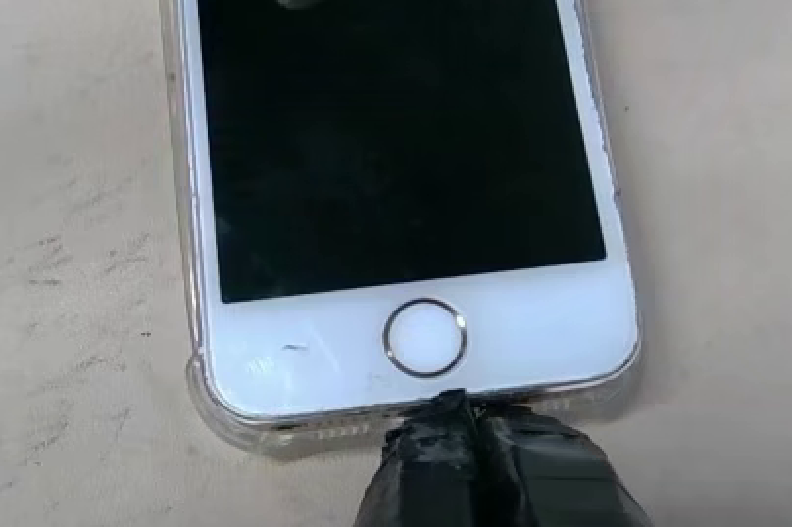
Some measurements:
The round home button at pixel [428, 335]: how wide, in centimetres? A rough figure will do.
1 centimetre
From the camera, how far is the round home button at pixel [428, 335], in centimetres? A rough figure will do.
11 centimetres
